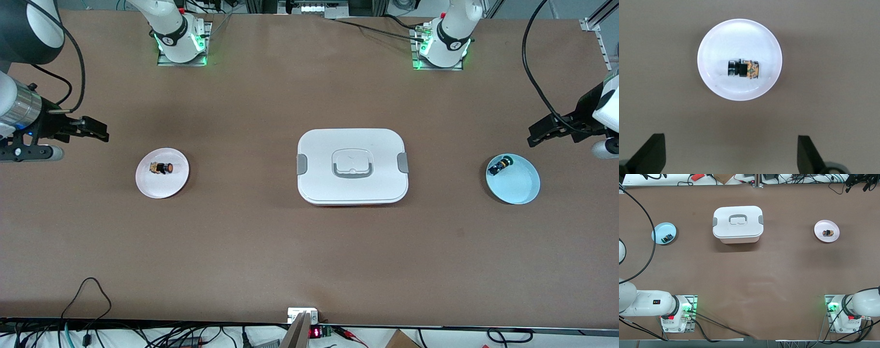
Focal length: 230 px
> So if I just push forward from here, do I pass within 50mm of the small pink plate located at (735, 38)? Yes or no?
no
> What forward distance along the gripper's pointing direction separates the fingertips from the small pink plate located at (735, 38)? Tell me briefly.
Looks like 343mm.
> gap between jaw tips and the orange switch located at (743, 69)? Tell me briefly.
Around 324mm to the orange switch located at (743, 69).
